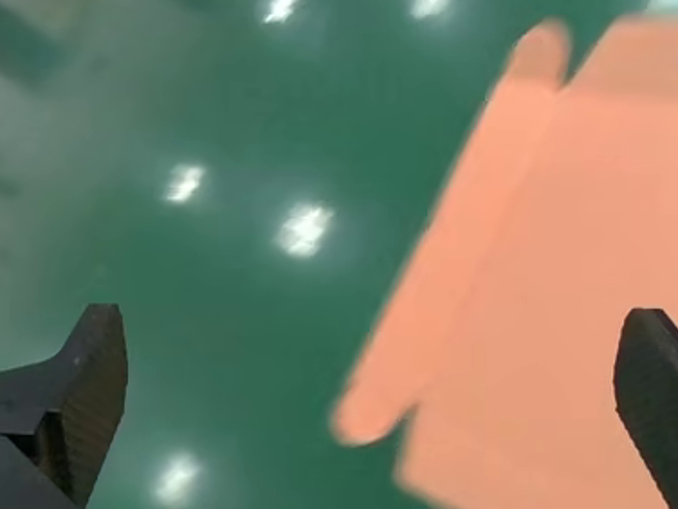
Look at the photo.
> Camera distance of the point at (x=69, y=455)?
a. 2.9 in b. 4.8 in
b
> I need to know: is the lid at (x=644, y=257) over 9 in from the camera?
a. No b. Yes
b
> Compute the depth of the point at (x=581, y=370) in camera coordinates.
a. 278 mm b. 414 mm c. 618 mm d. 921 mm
b
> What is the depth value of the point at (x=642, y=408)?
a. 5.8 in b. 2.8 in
a
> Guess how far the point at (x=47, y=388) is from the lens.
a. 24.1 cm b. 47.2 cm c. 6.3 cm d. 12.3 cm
d
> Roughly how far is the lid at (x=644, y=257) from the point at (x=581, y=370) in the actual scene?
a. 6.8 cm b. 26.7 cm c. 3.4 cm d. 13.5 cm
a
